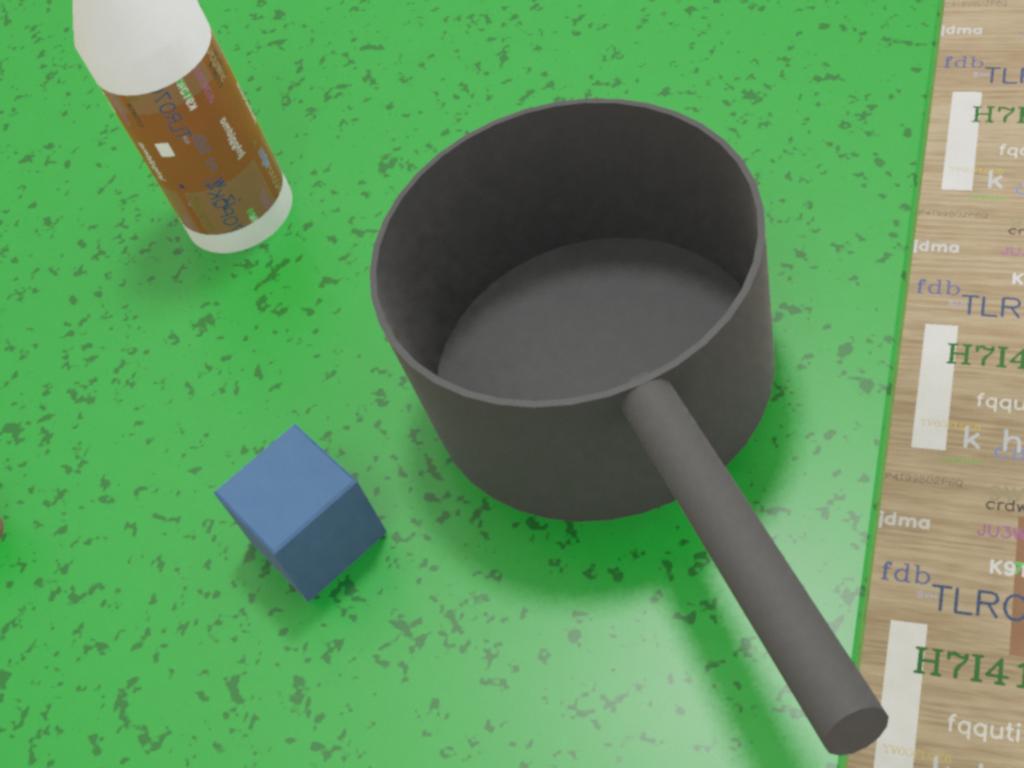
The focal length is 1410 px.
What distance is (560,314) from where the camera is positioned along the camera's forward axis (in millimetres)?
692

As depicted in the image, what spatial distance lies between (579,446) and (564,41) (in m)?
0.328

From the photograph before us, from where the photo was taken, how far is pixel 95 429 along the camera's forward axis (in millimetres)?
721

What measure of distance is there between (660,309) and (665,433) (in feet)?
0.544

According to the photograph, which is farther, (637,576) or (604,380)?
(604,380)

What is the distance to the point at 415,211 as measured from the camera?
25.37 inches

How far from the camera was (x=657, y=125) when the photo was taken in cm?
63.8

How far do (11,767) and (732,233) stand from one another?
400 millimetres

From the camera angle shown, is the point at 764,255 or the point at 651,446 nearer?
the point at 651,446

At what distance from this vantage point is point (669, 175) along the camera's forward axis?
0.661 m

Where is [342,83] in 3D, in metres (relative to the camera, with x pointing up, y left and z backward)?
(0.178, 0.100, -0.835)

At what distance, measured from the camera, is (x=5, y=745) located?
24.61 inches

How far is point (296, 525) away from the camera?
0.601 meters

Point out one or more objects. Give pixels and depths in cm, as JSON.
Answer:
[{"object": "block", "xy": [301, 511], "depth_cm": 60.5}]

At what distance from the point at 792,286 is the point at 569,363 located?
11.3 cm

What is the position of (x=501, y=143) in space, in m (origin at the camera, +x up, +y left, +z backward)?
(0.112, 0.005, -0.657)

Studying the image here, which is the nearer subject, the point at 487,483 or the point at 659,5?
the point at 487,483

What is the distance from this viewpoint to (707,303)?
67.7 centimetres
